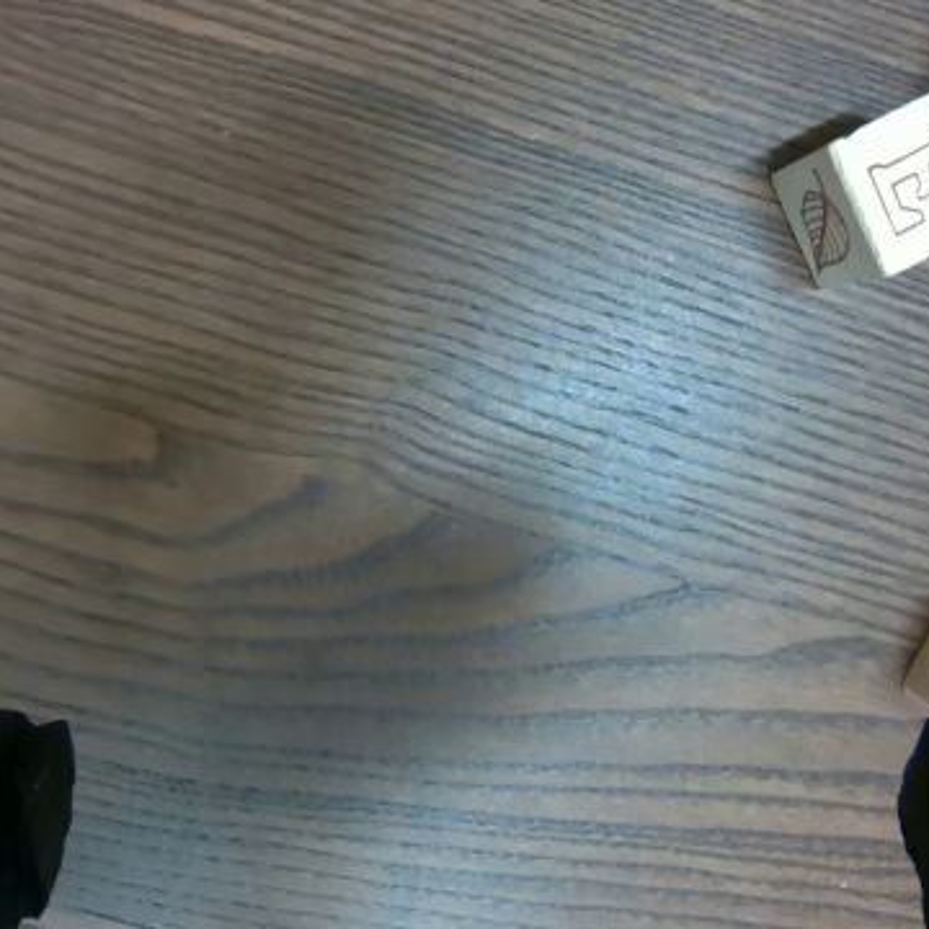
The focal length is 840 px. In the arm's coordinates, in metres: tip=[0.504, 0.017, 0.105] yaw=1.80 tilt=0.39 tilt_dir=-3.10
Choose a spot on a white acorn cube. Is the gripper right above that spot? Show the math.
White acorn cube: pixel (891, 194)
Where the gripper would land: (416, 574)
Offset right in the picture ≈ 0.097 m
Offset up in the picture ≈ 0.084 m
Picture right, in the arm's axes = (cos(yaw), sin(yaw)) = (cos(1.80), sin(1.80)) = (-0.227, 0.974)
Picture up, in the arm's axes = (-sin(yaw), cos(yaw)) = (-0.974, -0.227)
Move = offset right × picture right + offset up × picture up = 0.097 × (-0.227, 0.974) + 0.084 × (-0.974, -0.227) = (-0.104, 0.075) m
New position = tip + move = (0.504, 0.017) + (-0.104, 0.075) = (0.400, 0.092) m
Length of the move = √((-0.104)² + 0.075²) = 0.128 m
Lined up (within 0.02 m)? 0.128 ≥ 0.02, so no
